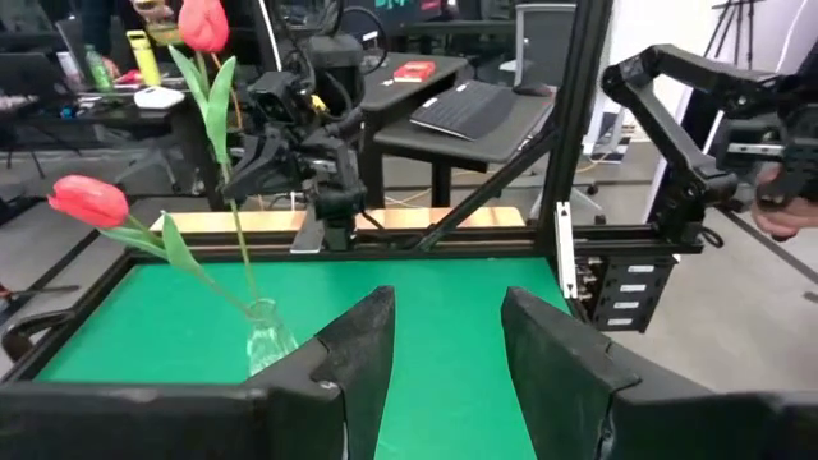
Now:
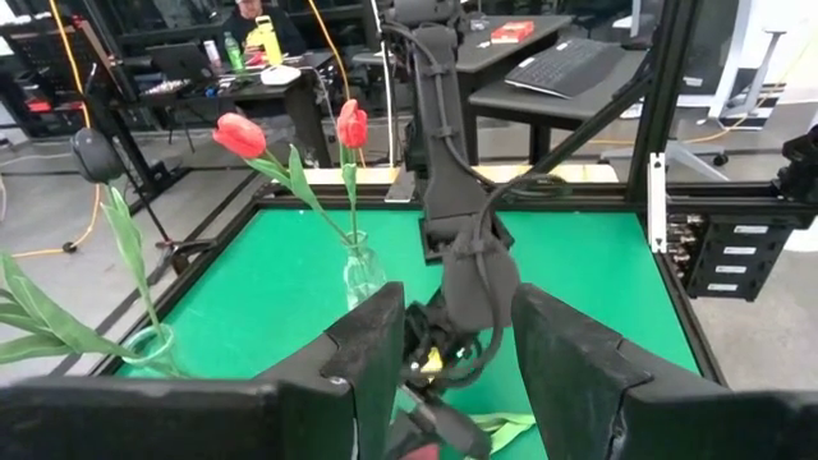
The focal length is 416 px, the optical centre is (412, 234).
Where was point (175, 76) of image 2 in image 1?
[16, 90]
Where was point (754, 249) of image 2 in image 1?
[644, 286]
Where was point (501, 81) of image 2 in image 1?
[406, 120]
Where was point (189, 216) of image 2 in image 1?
[36, 260]
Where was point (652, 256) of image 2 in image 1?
[564, 300]
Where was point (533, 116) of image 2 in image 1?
[438, 157]
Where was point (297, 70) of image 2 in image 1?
[179, 94]
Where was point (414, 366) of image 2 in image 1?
out of view
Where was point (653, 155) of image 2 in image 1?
[560, 203]
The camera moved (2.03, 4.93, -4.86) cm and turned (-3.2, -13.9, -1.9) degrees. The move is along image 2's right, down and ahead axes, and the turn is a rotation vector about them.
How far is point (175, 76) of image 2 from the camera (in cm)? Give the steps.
Same point in image 1: (16, 90)
Lens distortion: small
Without the rotation = (16, 90) rotated by (3.2, 13.9, 1.9) degrees = (174, 80)
Shift in y = 80 - 76 = 4 px, too small to triangulate
Estimated depth ≈ 230.3 cm
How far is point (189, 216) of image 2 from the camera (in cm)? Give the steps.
Same point in image 1: (36, 260)
Lens distortion: small
Without the rotation = (36, 260) rotated by (3.2, 13.9, 1.9) degrees = (189, 225)
Shift in y = 225 - 216 = 9 px, too small to triangulate
Estimated depth ≈ 263.9 cm
